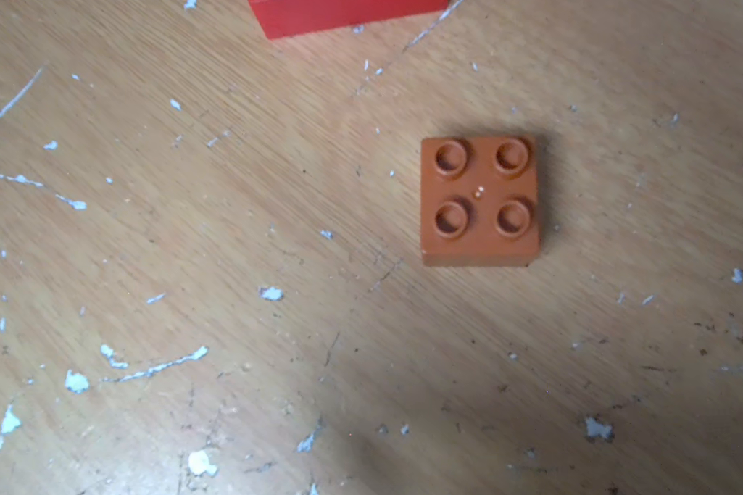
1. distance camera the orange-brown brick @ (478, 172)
13.4 cm
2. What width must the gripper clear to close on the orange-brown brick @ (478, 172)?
3.1 cm
